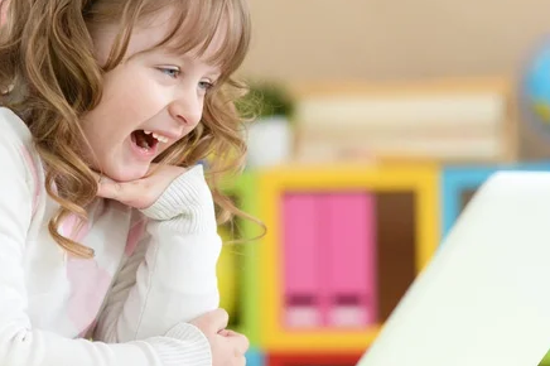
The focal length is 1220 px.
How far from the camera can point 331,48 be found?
3090 mm

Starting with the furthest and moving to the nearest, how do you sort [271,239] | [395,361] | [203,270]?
[271,239] → [203,270] → [395,361]

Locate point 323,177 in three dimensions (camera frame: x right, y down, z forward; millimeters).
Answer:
(108, -13, 2704)

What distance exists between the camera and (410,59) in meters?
3.05

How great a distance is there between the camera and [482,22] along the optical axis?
3.01 metres

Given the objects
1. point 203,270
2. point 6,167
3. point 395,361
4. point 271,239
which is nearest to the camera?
point 395,361

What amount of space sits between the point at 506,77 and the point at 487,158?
1.06ft

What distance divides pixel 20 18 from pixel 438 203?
1621 mm

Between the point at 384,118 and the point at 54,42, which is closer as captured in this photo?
the point at 54,42

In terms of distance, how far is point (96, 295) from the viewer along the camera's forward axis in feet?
3.94

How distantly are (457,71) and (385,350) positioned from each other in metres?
2.35

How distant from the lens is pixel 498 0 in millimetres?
3008

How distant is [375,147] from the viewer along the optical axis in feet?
9.07

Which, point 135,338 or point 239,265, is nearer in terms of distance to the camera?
point 135,338

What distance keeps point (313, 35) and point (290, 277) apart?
70 cm

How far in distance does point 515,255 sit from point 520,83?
7.36ft

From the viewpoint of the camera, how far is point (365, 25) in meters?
3.08

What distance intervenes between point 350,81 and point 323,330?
26.5 inches

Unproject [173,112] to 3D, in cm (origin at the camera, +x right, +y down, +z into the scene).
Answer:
(-10, -7, 116)

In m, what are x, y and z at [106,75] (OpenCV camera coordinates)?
(-0.16, -0.10, 1.13)

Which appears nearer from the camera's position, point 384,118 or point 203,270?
point 203,270

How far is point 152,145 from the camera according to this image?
122cm

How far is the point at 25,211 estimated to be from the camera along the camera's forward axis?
1040 millimetres
